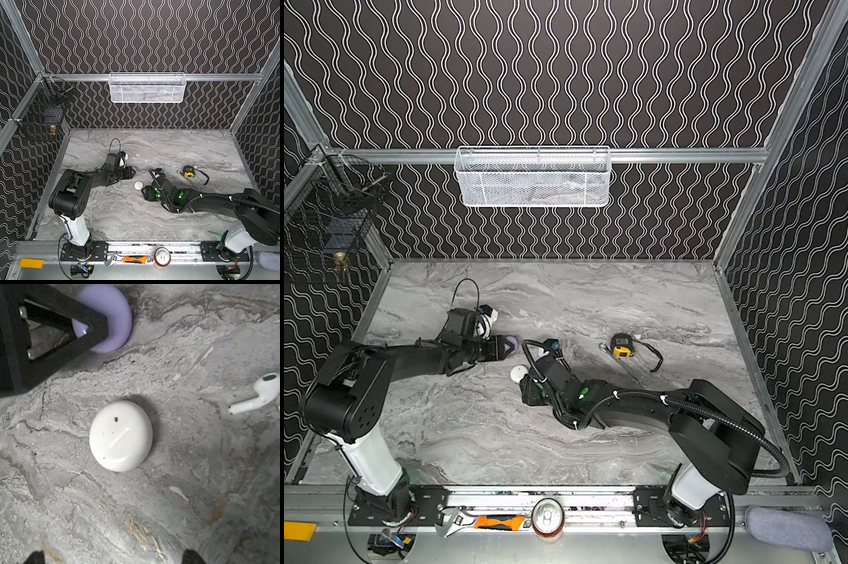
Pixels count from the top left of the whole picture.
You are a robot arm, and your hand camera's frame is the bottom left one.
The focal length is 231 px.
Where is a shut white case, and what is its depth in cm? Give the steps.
Position in the image: (120, 435)
Edges: (105, 406), (136, 466)
Size in pixels = sqrt((136 - 105)^2 + (466 - 406)^2) = 68 px
Real size ≈ 4.7 cm
Distance = focal length * real size / size in pixels = 231 * 4.7 / 68 = 16.0 cm
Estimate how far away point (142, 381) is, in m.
0.187
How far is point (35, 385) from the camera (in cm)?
14.5
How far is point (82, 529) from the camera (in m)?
0.186
